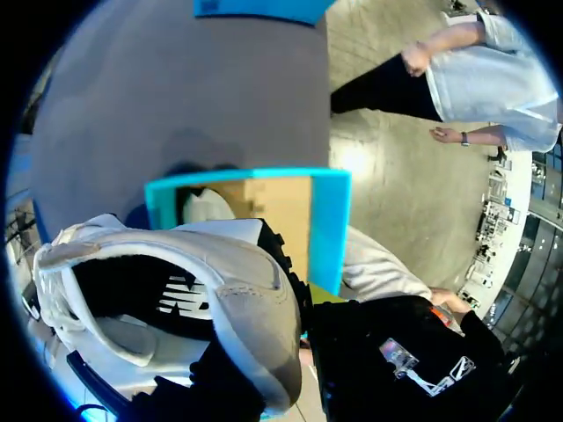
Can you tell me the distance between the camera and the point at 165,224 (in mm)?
239

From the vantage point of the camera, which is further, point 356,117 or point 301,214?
point 356,117

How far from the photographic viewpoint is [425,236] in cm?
221.5

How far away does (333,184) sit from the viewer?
32.6 cm

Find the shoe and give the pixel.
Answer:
[237,308]

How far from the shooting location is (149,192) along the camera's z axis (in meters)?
0.181

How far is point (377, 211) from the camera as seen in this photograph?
5.387 feet

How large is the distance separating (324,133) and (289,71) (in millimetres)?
167

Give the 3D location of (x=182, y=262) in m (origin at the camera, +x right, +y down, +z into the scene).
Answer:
(-0.052, 0.022, 0.073)

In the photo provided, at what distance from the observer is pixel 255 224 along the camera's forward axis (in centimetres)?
13.1

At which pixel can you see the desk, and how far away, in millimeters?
(177, 98), 255 millimeters

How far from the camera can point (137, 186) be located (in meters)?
0.275

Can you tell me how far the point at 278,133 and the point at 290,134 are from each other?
2.7 cm

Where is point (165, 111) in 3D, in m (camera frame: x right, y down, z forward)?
(-0.252, -0.206, 0.255)

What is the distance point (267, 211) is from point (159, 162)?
254 mm

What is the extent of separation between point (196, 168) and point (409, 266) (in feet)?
9.363

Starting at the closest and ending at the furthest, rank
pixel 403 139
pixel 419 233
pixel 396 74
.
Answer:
1. pixel 396 74
2. pixel 403 139
3. pixel 419 233

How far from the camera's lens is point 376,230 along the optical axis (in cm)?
171.5

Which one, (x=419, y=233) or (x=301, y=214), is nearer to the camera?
(x=301, y=214)
